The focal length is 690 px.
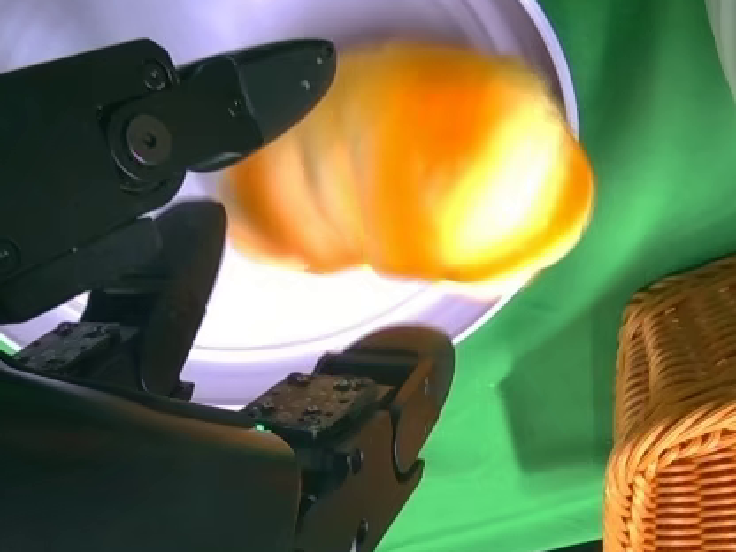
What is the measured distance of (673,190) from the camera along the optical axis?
0.821 ft

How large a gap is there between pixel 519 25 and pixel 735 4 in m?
0.059

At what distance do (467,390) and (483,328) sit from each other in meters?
0.045

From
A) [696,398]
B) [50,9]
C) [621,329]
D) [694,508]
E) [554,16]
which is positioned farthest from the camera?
[694,508]

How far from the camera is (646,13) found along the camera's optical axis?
0.201 m

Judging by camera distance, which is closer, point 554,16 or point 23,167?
point 23,167

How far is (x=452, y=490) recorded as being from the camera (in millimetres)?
385

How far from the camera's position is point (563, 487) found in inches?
15.80

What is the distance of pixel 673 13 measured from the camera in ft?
0.664

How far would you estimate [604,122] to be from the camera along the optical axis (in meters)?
0.224

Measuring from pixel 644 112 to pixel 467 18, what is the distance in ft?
0.246

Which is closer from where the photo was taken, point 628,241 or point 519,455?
point 628,241

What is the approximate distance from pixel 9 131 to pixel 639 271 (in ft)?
0.830

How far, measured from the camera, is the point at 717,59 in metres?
0.215

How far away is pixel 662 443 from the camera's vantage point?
0.230m

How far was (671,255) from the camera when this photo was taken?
275 millimetres

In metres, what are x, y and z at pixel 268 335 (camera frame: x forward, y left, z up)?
(0.259, 0.038, -0.023)

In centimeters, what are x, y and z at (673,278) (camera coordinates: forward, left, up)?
(28.1, -12.0, -0.1)

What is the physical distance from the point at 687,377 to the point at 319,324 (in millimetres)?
129

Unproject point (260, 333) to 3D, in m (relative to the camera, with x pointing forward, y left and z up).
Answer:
(0.257, 0.041, -0.022)

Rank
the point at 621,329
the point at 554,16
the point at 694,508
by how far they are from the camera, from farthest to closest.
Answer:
1. the point at 694,508
2. the point at 621,329
3. the point at 554,16

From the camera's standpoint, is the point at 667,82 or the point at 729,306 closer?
the point at 667,82

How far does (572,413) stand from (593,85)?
18.5 centimetres
